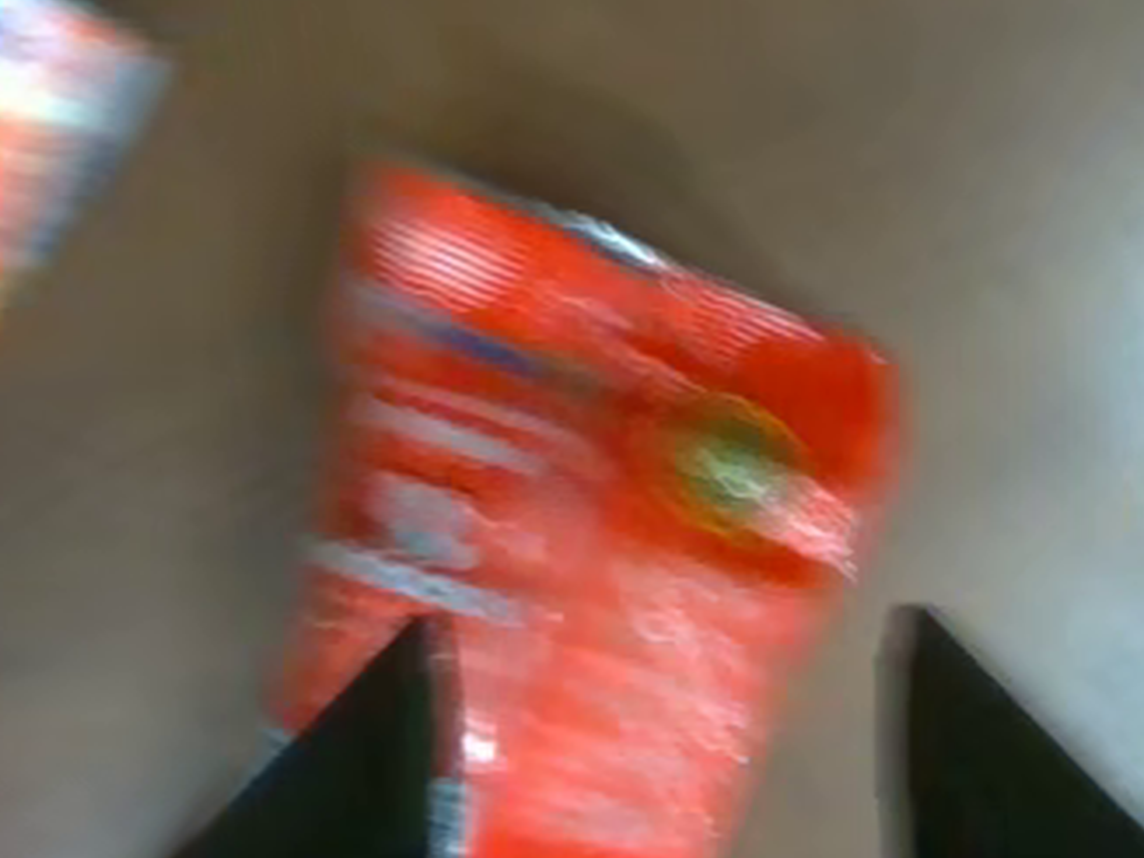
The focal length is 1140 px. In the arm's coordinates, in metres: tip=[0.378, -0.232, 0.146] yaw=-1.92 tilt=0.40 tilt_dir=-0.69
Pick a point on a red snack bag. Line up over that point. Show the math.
Red snack bag: pixel (617, 436)
Where the gripper would land: (582, 395)
Error right in the image ≈ 0.006 m
Error up in the image ≈ -0.008 m
Image right, in the arm's axes = (cos(yaw), sin(yaw)) = (cos(-1.92), sin(-1.92)) = (-0.342, -0.940)
Image up, in the arm's axes = (-sin(yaw), cos(yaw)) = (0.940, -0.342)
Move = error right * image right + error up * image up = 0.006 * (-0.342, -0.940) + (-0.008) * (0.940, -0.342) = (-0.010, -0.003) m
Target = tip + move = (0.378, -0.232) + (-0.010, -0.003) = (0.368, -0.235) m
Length of the move = sqrt((-0.010)^2 + (-0.003)^2) = 0.010 m
Lined up before the move (within 0.02 m)? 0.010 < 0.02, so yes
